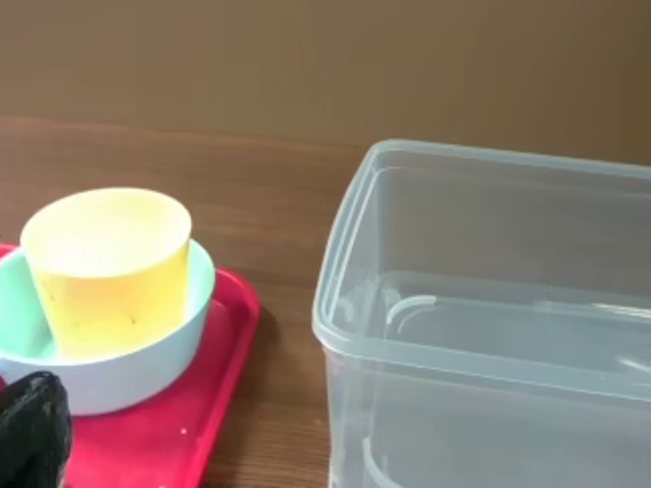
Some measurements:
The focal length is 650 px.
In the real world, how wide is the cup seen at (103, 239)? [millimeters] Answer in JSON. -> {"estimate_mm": 72}
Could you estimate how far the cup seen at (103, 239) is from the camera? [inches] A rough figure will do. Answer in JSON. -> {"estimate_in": 13}
